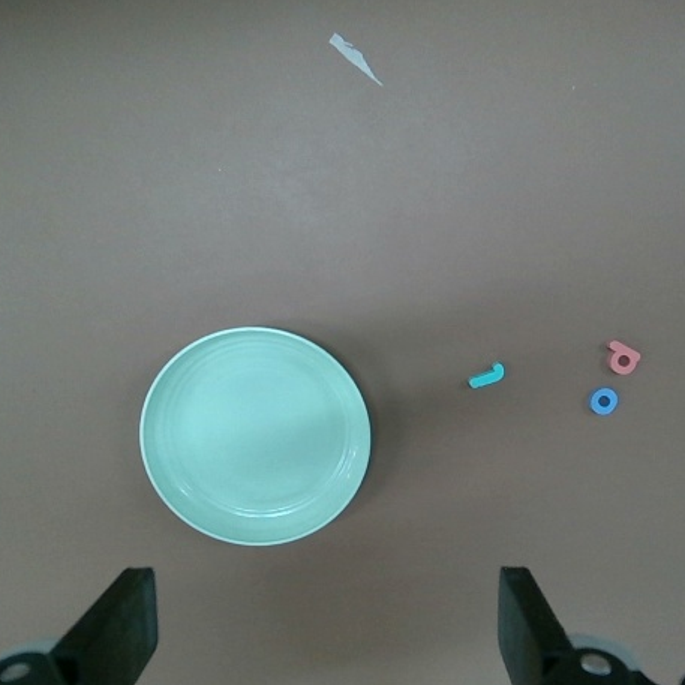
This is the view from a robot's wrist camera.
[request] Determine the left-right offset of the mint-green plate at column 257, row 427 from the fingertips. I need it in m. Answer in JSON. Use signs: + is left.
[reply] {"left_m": 0.088}
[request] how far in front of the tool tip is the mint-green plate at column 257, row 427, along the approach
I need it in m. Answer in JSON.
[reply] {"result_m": 0.354}
